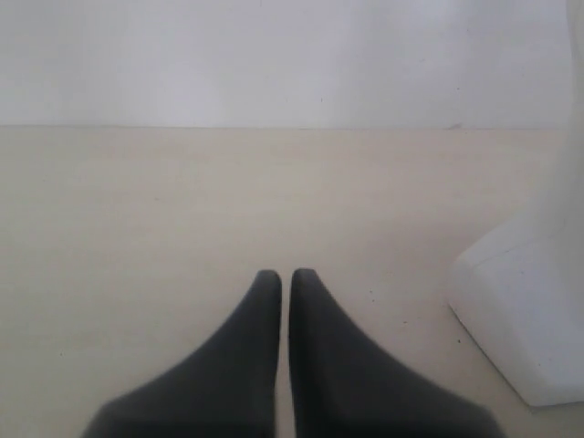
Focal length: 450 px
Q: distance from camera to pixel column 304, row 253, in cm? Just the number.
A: 41.1
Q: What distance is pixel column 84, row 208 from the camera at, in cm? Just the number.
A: 46.6
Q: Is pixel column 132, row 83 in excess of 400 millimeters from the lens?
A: Yes
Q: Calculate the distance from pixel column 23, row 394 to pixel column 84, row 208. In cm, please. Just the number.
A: 22.2
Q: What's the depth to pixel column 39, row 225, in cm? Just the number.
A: 43.8
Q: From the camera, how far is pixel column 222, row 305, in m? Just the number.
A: 0.351
